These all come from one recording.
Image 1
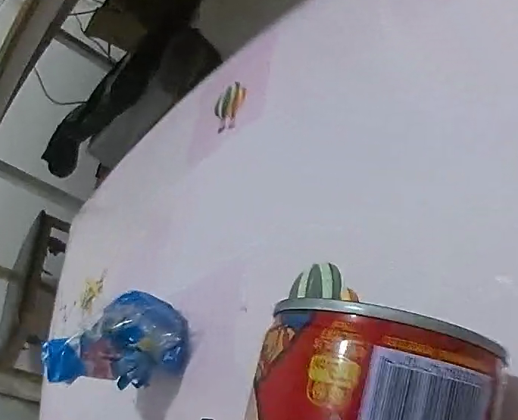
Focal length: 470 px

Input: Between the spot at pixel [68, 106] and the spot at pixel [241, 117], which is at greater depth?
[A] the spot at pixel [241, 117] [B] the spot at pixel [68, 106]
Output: [B] the spot at pixel [68, 106]
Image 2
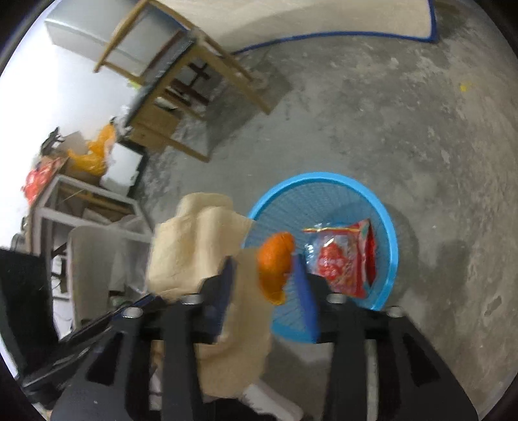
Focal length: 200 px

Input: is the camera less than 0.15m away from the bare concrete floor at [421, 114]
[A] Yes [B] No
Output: [B] No
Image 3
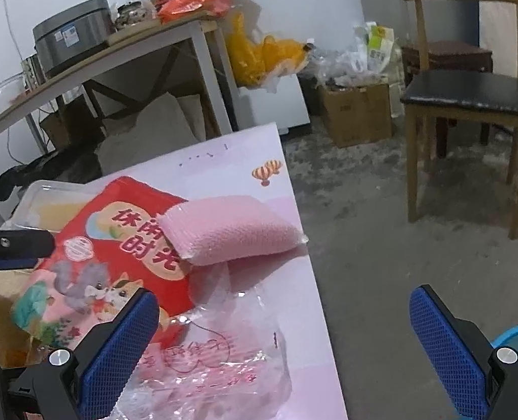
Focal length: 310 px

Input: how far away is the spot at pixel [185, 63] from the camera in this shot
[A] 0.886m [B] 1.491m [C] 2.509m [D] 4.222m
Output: [B] 1.491m
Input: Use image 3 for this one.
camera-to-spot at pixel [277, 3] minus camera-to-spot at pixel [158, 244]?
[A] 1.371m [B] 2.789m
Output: [A] 1.371m
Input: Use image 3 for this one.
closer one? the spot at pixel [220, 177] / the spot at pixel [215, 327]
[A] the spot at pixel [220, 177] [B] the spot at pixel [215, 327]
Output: [B] the spot at pixel [215, 327]
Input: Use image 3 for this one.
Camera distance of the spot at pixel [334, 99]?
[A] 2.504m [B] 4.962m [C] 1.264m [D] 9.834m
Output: [C] 1.264m
